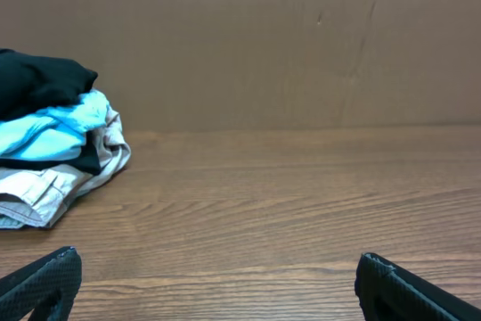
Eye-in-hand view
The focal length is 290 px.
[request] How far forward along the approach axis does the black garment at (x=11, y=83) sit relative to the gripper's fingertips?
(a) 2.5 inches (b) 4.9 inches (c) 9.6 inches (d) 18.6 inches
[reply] c
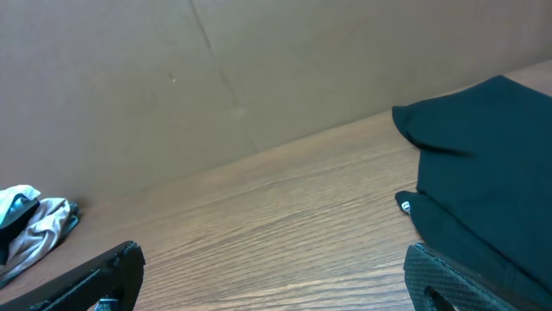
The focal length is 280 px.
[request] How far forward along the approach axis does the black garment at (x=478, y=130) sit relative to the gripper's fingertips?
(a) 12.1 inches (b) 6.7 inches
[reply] a
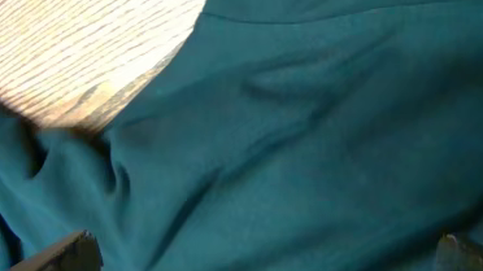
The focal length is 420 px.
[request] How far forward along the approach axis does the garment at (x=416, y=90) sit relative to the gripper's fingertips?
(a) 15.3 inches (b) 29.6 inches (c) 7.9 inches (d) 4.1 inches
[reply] d
